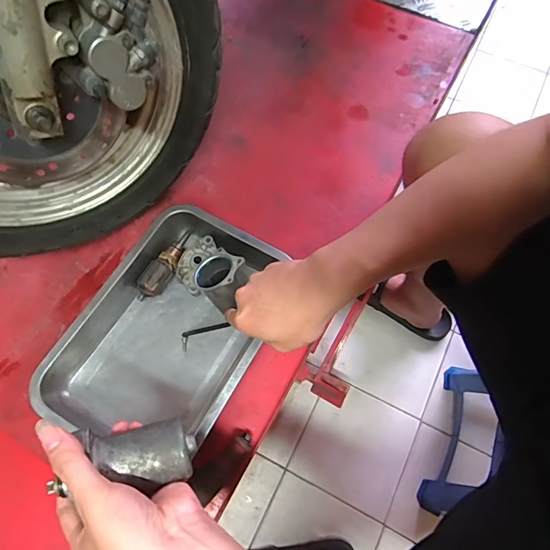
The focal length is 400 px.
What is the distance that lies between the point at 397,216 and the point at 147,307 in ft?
1.142

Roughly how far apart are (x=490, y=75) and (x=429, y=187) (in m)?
0.893

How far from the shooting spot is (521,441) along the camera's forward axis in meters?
0.430

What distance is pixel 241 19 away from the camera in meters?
0.720

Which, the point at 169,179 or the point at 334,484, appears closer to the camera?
the point at 169,179

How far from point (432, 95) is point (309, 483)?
0.709 metres

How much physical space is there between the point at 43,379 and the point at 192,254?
23.0 centimetres

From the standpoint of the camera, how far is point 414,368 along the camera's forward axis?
82.8 centimetres

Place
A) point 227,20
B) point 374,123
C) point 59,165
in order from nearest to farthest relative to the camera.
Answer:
point 59,165, point 374,123, point 227,20

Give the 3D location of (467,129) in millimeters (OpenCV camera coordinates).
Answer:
(199, -151, 417)

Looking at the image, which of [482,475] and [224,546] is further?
[482,475]

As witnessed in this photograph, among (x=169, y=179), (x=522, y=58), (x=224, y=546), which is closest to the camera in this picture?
(x=224, y=546)

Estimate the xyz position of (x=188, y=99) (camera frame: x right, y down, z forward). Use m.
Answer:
(-0.103, -0.210, 0.483)

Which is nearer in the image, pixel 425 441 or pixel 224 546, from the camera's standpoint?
pixel 224 546

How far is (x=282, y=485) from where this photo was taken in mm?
754

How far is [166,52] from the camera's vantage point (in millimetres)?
438

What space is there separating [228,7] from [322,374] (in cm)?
66.9

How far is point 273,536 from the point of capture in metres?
0.720

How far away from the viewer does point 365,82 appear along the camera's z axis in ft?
2.174

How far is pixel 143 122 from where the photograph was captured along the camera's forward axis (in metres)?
0.497

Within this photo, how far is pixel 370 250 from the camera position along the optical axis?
13.96 inches

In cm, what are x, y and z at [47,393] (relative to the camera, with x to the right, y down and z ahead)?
(-26.8, 13.9, 47.6)

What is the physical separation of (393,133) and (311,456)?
0.595 m
